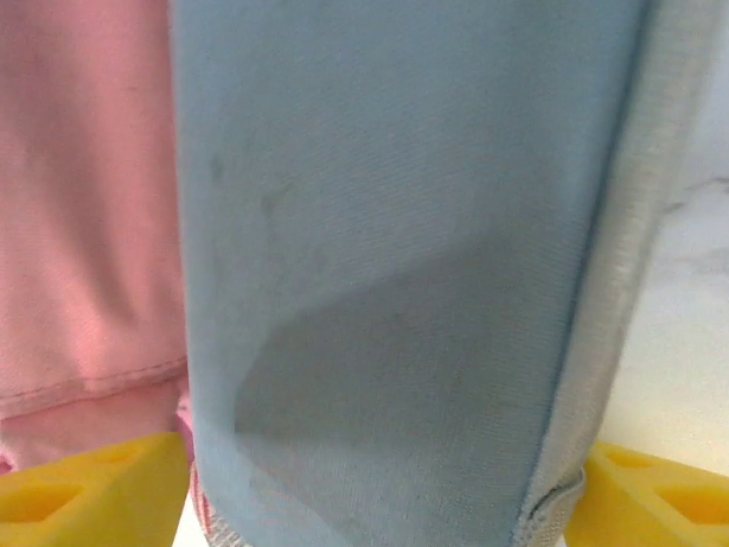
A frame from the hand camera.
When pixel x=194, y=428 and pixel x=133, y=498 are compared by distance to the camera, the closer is pixel x=133, y=498.
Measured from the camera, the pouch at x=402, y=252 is 6.5cm away.
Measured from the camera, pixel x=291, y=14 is 6.4cm away.
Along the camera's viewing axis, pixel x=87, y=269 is 10.0cm out.
